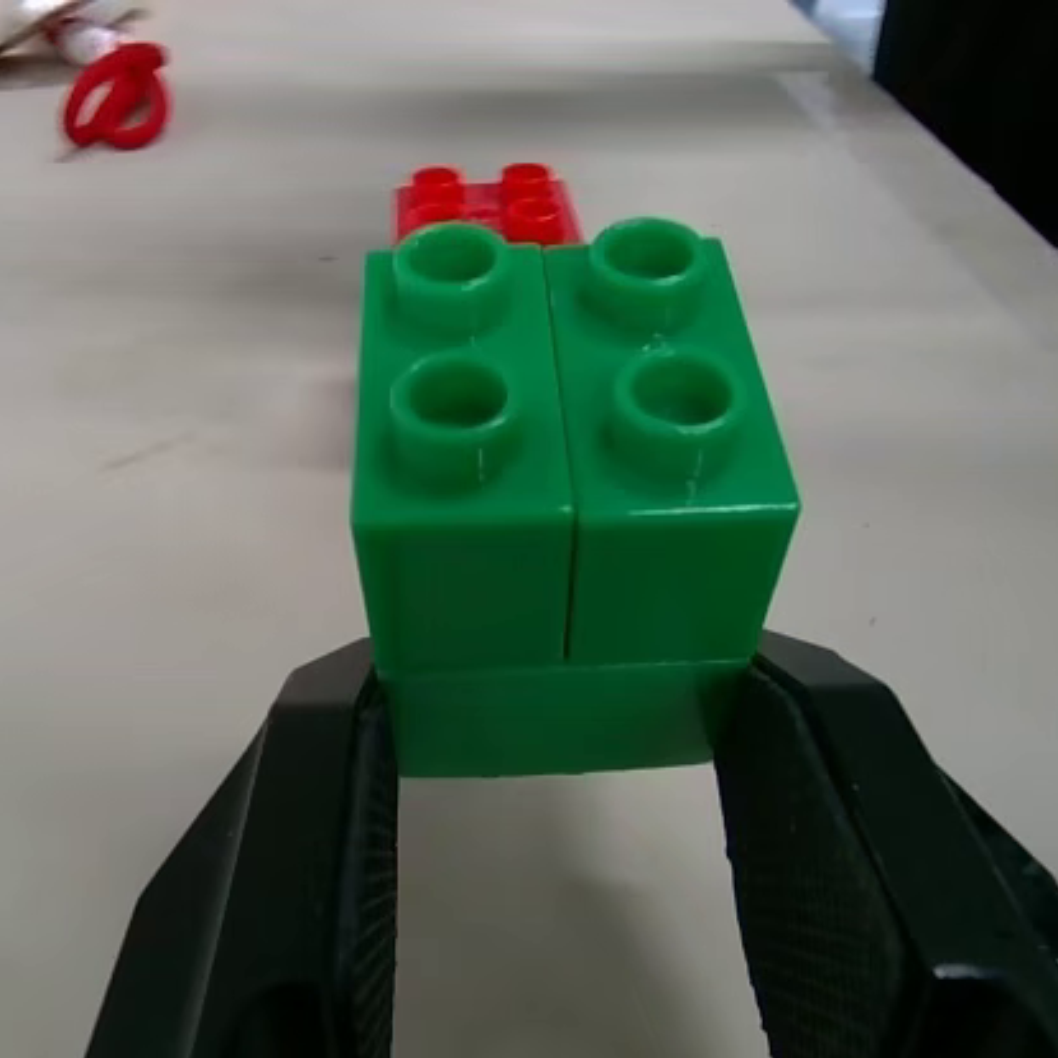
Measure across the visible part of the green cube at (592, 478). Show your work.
True size: about 3.3 cm
Edges: (353, 496), (788, 464)
Size in pixels = sqrt((788 - 353)^2 + (496 - 464)^2) = 436 px
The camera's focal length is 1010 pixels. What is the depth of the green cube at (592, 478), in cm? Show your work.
Depth = focal length * true size / size in pixels = 1010 * 3.3 / 436 = 7.6 cm
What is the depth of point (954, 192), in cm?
25.8
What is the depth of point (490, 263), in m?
0.088
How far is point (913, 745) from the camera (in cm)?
7.1
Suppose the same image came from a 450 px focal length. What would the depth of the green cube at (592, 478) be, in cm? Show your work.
Depth = focal length * true size / size in pixels = 450 * 3.3 / 436 = 3.4 cm
